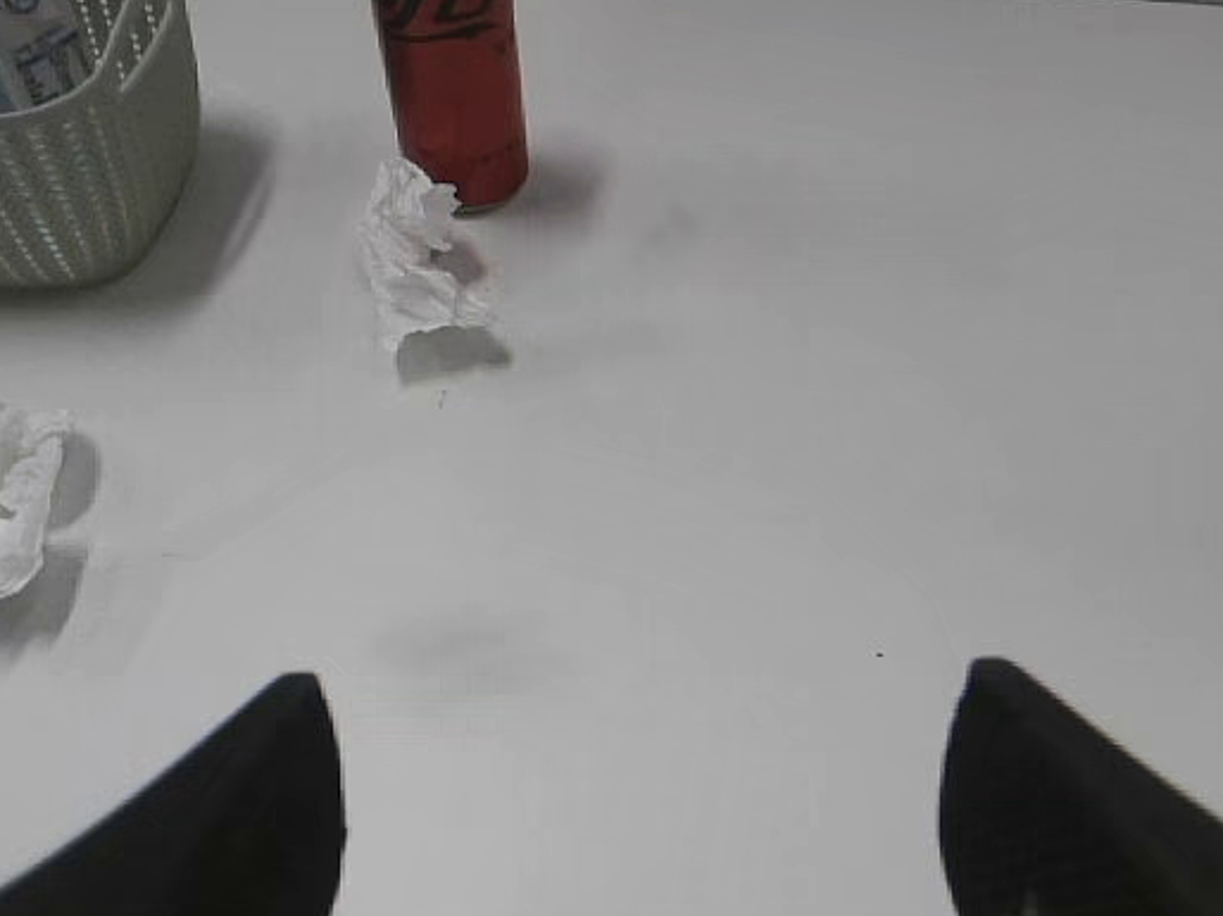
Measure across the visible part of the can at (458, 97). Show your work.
Physical size ~ 5.2 cm
Opposite edges: (394, 104), (519, 91)
Apparent size = sqrt((519 - 394)**2 + (104 - 91)**2) = 126 px
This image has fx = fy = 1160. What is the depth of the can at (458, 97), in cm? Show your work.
Depth = focal length * physical size / apparent size = 1160 * 5.2 / 126 = 47.9 cm
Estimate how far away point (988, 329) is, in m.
0.46
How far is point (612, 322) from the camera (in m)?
0.47
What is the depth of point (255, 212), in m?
0.52
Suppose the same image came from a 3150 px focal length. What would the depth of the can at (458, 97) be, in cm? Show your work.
Depth = focal length * physical size / apparent size = 3150 * 5.2 / 126 = 130.0 cm
